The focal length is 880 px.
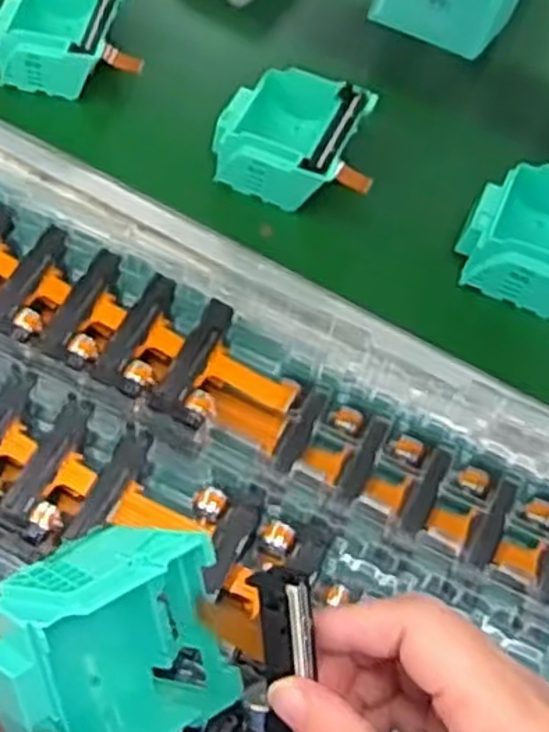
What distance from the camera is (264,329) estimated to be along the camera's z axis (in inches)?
18.05

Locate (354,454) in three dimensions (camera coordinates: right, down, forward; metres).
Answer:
(0.038, 0.044, 0.435)

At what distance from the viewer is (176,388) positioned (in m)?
0.421

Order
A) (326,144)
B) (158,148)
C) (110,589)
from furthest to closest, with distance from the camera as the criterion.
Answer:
(158,148), (326,144), (110,589)

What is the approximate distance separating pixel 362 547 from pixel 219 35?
390 mm

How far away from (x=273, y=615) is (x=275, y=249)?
12.78 inches

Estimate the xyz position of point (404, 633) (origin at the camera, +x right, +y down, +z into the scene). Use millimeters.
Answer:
(37, 77, 253)

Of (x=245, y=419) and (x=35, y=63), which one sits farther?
(x=35, y=63)

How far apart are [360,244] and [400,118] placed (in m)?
0.102

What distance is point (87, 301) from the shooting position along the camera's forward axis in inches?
17.50

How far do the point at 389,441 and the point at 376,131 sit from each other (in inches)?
9.73

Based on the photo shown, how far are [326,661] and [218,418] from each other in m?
0.176

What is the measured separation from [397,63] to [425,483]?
32.6 centimetres

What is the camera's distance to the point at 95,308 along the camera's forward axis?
1.457 feet

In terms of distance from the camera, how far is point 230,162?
0.522 m

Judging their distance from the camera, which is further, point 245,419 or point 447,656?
point 245,419

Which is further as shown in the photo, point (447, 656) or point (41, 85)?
point (41, 85)

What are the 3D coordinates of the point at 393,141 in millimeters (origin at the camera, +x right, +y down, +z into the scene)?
(77, -147, 595)

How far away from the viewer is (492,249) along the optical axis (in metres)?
0.497

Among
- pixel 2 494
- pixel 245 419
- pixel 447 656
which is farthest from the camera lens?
pixel 245 419

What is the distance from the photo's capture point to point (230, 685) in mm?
322

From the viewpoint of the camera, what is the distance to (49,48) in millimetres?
547

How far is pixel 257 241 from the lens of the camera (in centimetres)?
56.5
